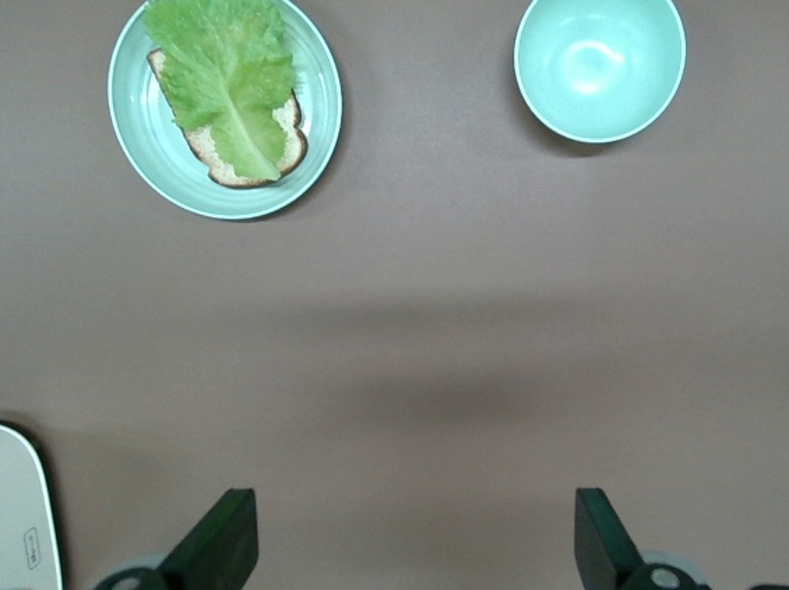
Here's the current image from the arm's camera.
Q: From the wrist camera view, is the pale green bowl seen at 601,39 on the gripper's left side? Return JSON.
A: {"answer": false}
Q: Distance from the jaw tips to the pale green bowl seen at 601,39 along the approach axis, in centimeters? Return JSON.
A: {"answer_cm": 31.8}
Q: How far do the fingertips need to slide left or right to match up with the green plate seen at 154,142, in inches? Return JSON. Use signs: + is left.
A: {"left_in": 10.0}
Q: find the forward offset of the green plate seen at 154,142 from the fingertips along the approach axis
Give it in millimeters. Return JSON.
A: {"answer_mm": 328}
